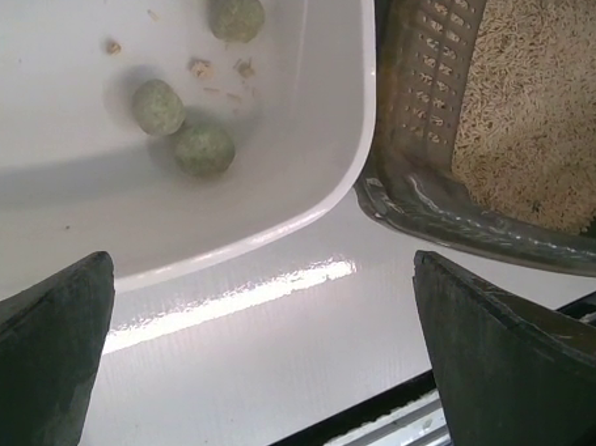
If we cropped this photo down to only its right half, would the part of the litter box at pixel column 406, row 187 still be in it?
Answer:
Yes.
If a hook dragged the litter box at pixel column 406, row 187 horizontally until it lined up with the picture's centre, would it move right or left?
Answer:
Left.
